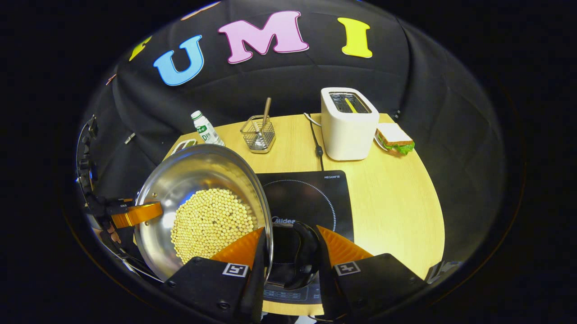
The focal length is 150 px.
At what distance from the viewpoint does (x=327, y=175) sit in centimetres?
32.7

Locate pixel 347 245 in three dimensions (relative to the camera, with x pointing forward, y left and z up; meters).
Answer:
(0.089, -0.044, -0.069)

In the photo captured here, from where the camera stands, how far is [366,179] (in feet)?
1.146

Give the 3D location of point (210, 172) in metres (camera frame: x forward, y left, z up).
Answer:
(0.210, 0.126, -0.013)

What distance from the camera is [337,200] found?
281 mm

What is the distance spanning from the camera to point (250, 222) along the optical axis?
17.7 centimetres

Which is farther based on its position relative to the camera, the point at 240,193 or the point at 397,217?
the point at 397,217

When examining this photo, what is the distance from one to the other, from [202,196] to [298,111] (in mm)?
685

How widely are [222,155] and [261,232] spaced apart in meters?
0.125

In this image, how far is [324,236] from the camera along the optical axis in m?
0.108

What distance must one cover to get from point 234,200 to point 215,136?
402 millimetres

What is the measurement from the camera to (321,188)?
12.10 inches

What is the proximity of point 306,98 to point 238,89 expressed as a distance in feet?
1.169

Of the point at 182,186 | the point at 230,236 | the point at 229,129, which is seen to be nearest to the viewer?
the point at 230,236

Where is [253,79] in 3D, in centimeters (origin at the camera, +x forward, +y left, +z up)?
(57.6, 17.3, 47.4)

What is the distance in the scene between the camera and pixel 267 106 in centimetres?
44.9

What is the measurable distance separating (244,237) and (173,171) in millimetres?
198

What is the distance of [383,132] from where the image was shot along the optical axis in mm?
389

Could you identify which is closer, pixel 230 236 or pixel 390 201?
pixel 230 236

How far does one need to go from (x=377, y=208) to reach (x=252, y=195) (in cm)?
29.2

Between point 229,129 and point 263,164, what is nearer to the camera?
point 263,164

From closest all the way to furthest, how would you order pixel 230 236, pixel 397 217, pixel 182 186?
pixel 230 236 < pixel 182 186 < pixel 397 217

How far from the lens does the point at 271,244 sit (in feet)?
0.341
